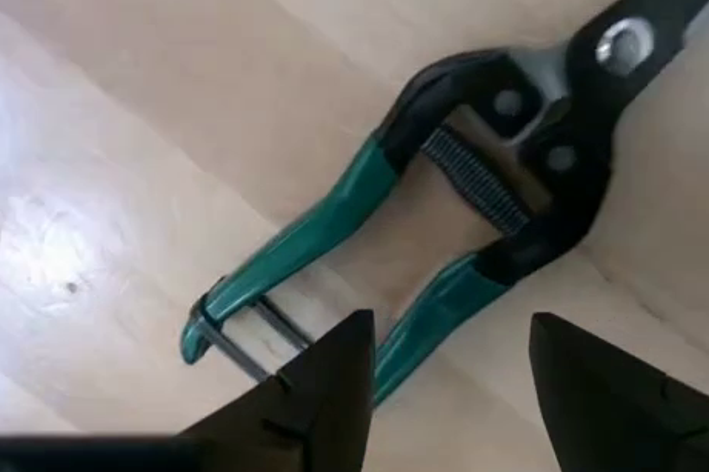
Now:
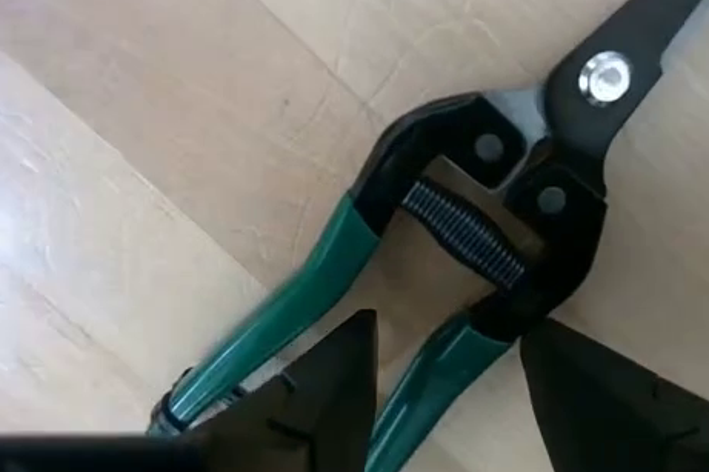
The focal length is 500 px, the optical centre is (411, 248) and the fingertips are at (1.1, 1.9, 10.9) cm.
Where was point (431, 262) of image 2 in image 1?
[441, 193]
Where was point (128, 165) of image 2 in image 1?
[171, 142]
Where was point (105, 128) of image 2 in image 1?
[149, 114]
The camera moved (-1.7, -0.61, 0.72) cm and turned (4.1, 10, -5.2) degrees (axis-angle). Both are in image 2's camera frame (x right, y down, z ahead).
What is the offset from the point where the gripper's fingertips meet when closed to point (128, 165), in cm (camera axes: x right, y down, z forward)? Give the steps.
Same point in image 1: (171, 142)
Lens distortion: small
Corrected for the turn = (171, 142) rotated by (-4.1, -10, 5.2) degrees = (68, 142)
Disparity in x = 68 - 128 = -60 px
Pixels from centre = 68 - 411 = -343 px
Depth = (focal length * move right - pixels from centre * move ahead) / disparity = (500 * (-1.7) - (-343) * 0.72) / (-60) = (-850 - (-246.96)) / (-60) = -603.04 / (-60) = 10.1 cm
Right of the camera = (x - centre x) * depth / focal length = (128 - 411) * 10.1 / 500 = -5.7 cm
Down from the camera = (y - centre y) * depth / focal length = (165 - 248) * 10.1 / 500 = -1.7 cm
Offset = (right, down, depth) - fingertips = (-5.7, -1.7, 10.1) - (1.1, 1.9, 10.9) = (-6.8, -3.6, -0.8) cm
Between the fingers? no
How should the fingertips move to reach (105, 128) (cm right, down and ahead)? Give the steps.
Same point in image 1: (149, 114)
Lens distortion: small
Corrected for the turn = (149, 114) rotated by (-4.1, -10, 5.2) degrees = (46, 109)
Disparity in x = 46 - 105 = -59 px
Pixels from centre = 46 - 411 = -365 px
Depth = (focal length * move right - pixels from centre * move ahead) / disparity = (500 * (-1.7) - (-365) * 0.72) / (-59) = (-850 - (-262.8)) / (-59) = -587.2 / (-59) = 10.0 cm
Right of the camera = (x - centre x) * depth / focal length = (105 - 411) * 10.0 / 500 = -6.1 cm
Down from the camera = (y - centre y) * depth / focal length = (128 - 248) * 10.0 / 500 = -2.4 cm
Offset = (right, down, depth) - fingertips = (-6.1, -2.4, 10.0) - (1.1, 1.9, 10.9) = (-7.2, -4.3, -0.9) cm
Between the fingers? no
